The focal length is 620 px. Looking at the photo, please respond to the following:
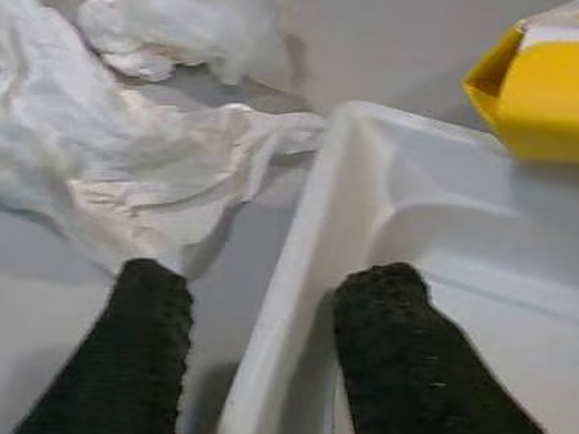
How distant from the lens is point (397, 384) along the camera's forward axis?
7.6 centimetres

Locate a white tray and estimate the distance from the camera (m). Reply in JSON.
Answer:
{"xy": [426, 233], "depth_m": 0.148}

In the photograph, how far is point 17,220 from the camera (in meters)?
0.141

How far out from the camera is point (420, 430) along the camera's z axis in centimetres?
6.8

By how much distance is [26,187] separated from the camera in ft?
0.434

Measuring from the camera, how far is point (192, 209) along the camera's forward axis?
0.478ft

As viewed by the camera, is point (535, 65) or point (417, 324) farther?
point (535, 65)

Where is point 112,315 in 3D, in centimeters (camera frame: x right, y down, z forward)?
(-2.4, 1.3, 8.0)

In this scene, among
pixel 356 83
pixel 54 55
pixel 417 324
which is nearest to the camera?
pixel 417 324

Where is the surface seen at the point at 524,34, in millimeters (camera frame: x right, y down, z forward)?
(44, -34, 122)

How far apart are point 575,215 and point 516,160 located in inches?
0.70

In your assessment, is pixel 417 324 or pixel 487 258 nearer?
pixel 417 324

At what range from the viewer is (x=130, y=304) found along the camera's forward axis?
8.3 centimetres

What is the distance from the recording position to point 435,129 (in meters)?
0.135

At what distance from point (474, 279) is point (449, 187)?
0.97 inches

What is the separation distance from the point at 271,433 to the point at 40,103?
0.309 ft

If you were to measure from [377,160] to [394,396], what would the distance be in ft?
0.246

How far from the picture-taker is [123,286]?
0.294ft
